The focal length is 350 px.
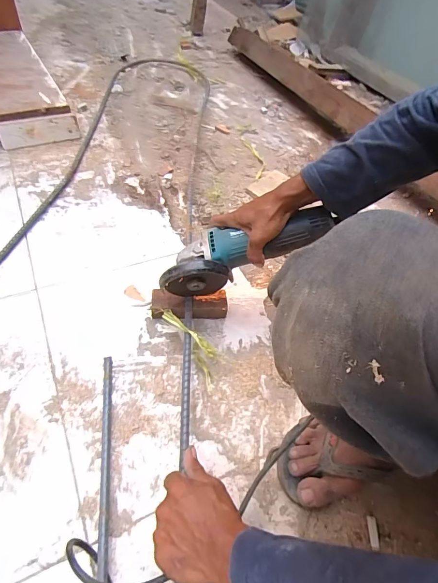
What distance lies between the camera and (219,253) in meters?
0.53

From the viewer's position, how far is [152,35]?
5.020 feet

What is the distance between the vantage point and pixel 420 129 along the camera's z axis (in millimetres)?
378

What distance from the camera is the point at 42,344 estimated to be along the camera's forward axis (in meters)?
0.56

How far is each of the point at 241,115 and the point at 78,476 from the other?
3.540ft

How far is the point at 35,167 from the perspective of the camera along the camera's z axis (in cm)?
84.8

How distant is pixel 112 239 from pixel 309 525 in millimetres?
583

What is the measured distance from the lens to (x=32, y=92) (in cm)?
90.0

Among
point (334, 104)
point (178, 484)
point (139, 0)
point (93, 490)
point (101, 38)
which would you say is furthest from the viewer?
point (139, 0)

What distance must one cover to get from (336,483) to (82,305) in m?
0.47

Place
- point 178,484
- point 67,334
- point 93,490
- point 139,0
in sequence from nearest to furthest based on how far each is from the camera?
point 178,484, point 93,490, point 67,334, point 139,0

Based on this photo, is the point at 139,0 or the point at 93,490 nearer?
the point at 93,490

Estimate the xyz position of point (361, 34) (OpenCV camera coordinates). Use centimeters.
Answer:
(63.4, -114.3, 153.1)

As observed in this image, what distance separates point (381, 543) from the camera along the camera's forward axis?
1.454 feet

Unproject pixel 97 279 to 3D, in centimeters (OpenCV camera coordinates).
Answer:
(-22.0, -2.3, 64.8)

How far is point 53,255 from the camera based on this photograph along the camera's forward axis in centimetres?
67.7

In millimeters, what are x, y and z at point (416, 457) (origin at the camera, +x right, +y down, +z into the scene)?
(128, 108, 232)

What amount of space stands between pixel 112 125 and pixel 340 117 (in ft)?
2.18

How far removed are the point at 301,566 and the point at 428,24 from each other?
81.79 inches

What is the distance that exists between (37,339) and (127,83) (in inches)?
38.99

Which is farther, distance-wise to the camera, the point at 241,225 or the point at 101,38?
the point at 101,38

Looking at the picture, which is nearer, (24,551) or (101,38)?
(24,551)

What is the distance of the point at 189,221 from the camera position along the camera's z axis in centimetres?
77.7
